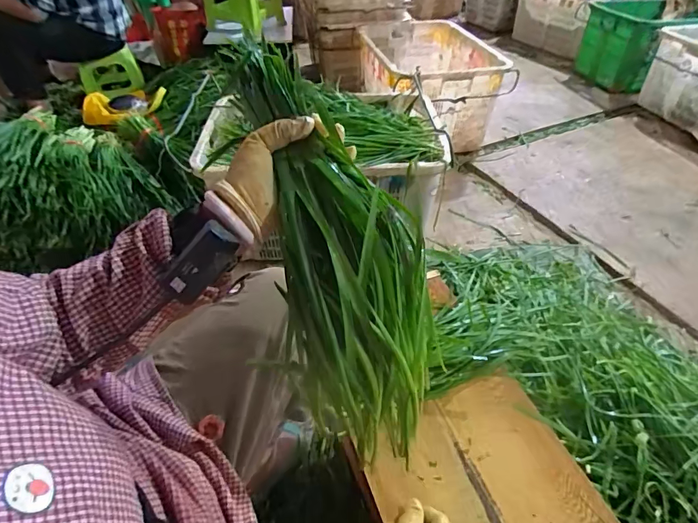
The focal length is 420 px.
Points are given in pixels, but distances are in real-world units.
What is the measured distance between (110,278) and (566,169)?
1.751 metres

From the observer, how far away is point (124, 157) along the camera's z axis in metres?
1.388

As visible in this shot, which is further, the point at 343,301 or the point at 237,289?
the point at 237,289

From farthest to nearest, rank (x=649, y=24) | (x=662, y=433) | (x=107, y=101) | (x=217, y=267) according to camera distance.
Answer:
(x=649, y=24) > (x=107, y=101) > (x=662, y=433) > (x=217, y=267)

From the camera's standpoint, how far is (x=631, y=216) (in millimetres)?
1469

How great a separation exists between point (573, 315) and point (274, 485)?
0.761m

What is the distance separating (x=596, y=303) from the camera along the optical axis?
44.38 inches

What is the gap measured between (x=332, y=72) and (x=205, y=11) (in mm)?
663

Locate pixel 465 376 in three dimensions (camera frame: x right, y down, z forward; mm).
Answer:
(204, 201, 728)

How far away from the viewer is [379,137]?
1101 millimetres

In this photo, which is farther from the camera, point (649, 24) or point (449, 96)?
point (649, 24)

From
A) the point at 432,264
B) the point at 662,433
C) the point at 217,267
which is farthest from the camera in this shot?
the point at 432,264

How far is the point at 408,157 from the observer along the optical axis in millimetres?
1046

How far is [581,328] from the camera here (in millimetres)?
941

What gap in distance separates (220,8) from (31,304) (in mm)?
2068

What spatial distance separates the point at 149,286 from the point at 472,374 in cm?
56.4

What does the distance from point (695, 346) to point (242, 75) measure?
1254 mm

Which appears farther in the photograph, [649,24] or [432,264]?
[649,24]

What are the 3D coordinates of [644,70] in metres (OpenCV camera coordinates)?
(1.462, -0.944, 2.061)

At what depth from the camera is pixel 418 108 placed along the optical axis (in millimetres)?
1347

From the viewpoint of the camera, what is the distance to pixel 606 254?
4.232 feet

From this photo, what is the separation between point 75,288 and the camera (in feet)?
1.203

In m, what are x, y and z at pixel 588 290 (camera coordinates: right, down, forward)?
(0.674, 0.082, 1.174)
